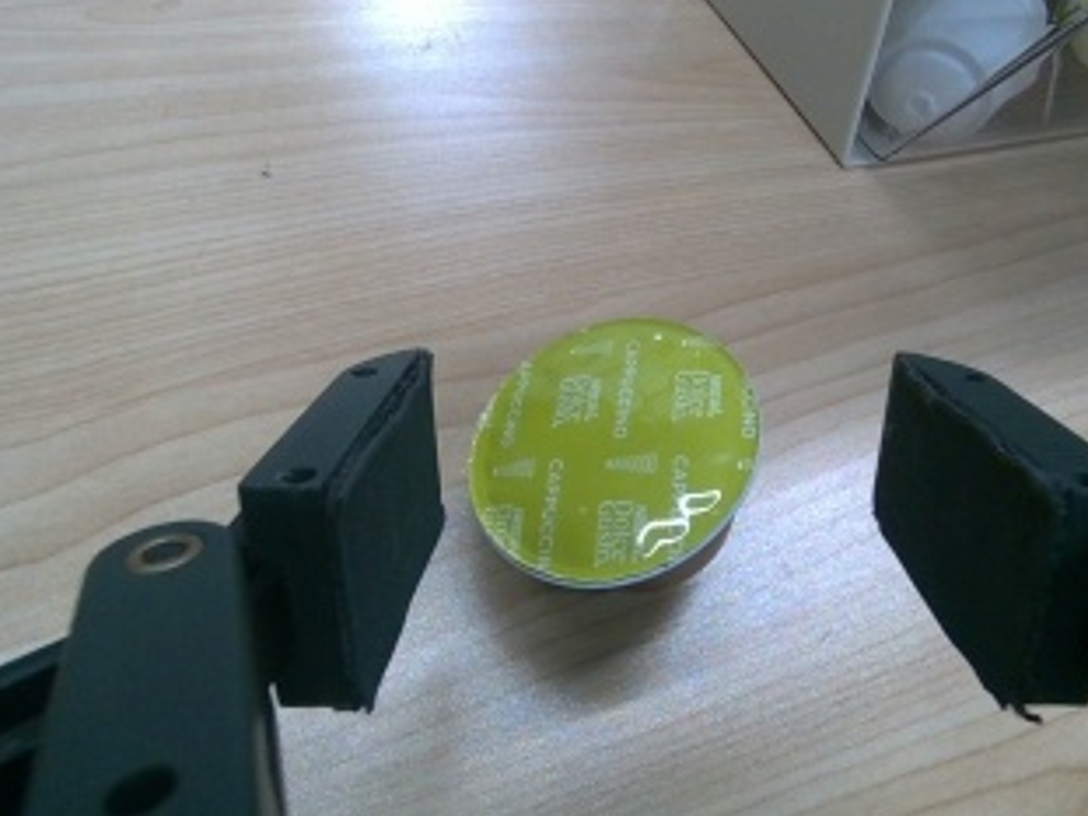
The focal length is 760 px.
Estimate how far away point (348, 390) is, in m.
0.094
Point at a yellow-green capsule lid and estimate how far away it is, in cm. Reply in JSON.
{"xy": [613, 450], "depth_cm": 12.4}
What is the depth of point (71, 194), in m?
0.193
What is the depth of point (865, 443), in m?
0.185
